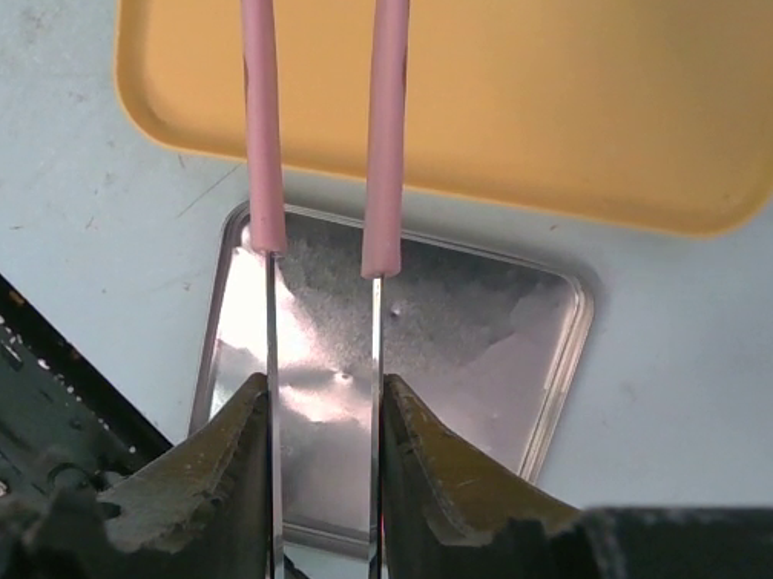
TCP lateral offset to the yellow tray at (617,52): right 132 mm
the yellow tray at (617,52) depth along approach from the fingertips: 195 mm
